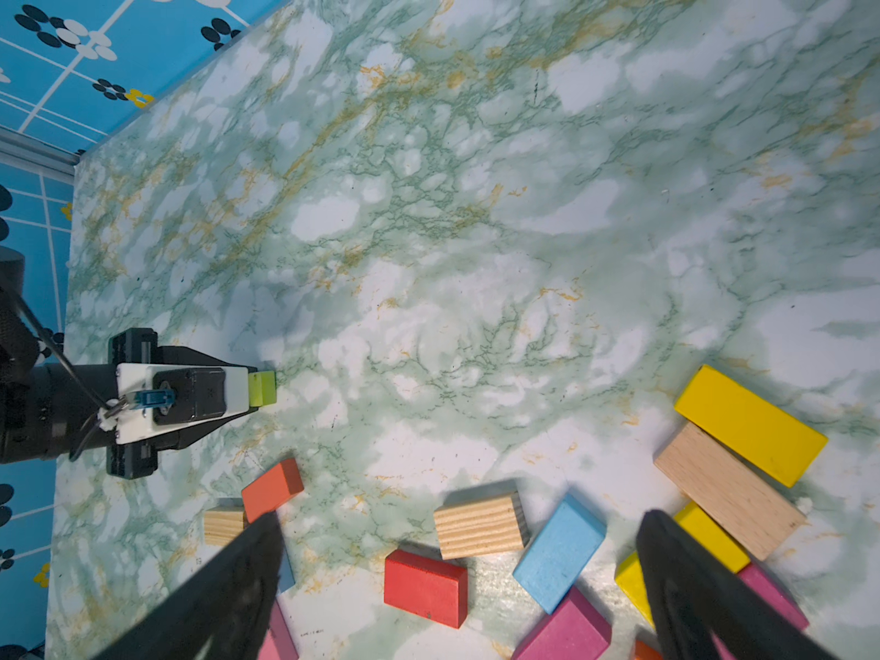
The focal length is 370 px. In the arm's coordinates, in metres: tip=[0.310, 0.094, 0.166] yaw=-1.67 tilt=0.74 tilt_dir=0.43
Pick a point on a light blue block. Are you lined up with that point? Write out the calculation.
Light blue block: pixel (567, 542)
Where the gripper would land if lowered vertically: (553, 446)
Gap right in the picture ≈ 0.009 m
Gap up in the picture ≈ -0.047 m
Picture right, in the arm's axes = (cos(yaw), sin(yaw)) = (cos(-1.67), sin(-1.67)) = (-0.099, -0.995)
Picture up, in the arm's axes = (-sin(yaw), cos(yaw)) = (0.995, -0.099)
Move = gap right × picture right + gap up × picture up = 0.009 × (-0.099, -0.995) + (-0.047) × (0.995, -0.099) = (-0.048, -0.004) m
New position = tip + move = (0.310, 0.094) + (-0.048, -0.004) = (0.262, 0.090) m
Distance to move = √((-0.048)² + (-0.004)²) = 0.048 m
Lined up (within 0.02 m)? 0.048 ≥ 0.02, so no
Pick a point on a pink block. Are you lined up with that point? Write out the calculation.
Pink block: pixel (571, 636)
Where the gripper would land if lowered vertically: (553, 446)
Gap right in the picture ≈ 0.008 m
Gap up in the picture ≈ -0.093 m
Picture right, in the arm's axes = (cos(yaw), sin(yaw)) = (cos(-1.67), sin(-1.67)) = (-0.099, -0.995)
Picture up, in the arm's axes = (-sin(yaw), cos(yaw)) = (0.995, -0.099)
Move = gap right × picture right + gap up × picture up = 0.008 × (-0.099, -0.995) + (-0.093) × (0.995, -0.099) = (-0.093, 0.001) m
New position = tip + move = (0.310, 0.094) + (-0.093, 0.001) = (0.217, 0.095) m
Distance to move = √((-0.093)² + 0.001²) = 0.093 m
Lined up (within 0.02 m)? 0.093 ≥ 0.02, so no
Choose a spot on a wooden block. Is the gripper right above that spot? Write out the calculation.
Wooden block: pixel (762, 432)
Where the gripper would land if lowered vertically: (553, 446)
Gap right in the picture ≈ 0.102 m
Gap up in the picture ≈ 0.015 m
Picture right, in the arm's axes = (cos(yaw), sin(yaw)) = (cos(-1.67), sin(-1.67)) = (-0.099, -0.995)
Picture up, in the arm's axes = (-sin(yaw), cos(yaw)) = (0.995, -0.099)
Move = gap right × picture right + gap up × picture up = 0.102 × (-0.099, -0.995) + 0.015 × (0.995, -0.099) = (0.005, -0.103) m
New position = tip + move = (0.310, 0.094) + (0.005, -0.103) = (0.315, -0.009) m
Distance to move = √(0.005² + (-0.103)²) = 0.103 m
Lined up (within 0.02 m)? 0.103 ≥ 0.02, so no
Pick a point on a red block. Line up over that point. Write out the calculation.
Red block: pixel (424, 589)
Where the gripper would land if lowered vertically: (553, 446)
Gap right in the picture ≈ -0.084 m
Gap up in the picture ≈ -0.090 m
Picture right, in the arm's axes = (cos(yaw), sin(yaw)) = (cos(-1.67), sin(-1.67)) = (-0.099, -0.995)
Picture up, in the arm's axes = (-sin(yaw), cos(yaw)) = (0.995, -0.099)
Move = gap right × picture right + gap up × picture up = -0.084 × (-0.099, -0.995) + (-0.090) × (0.995, -0.099) = (-0.081, 0.092) m
New position = tip + move = (0.310, 0.094) + (-0.081, 0.092) = (0.229, 0.186) m
Distance to move = √((-0.081)² + 0.092²) = 0.123 m
Lined up before the move (within 0.02 m)? 0.123 ≥ 0.02, so no
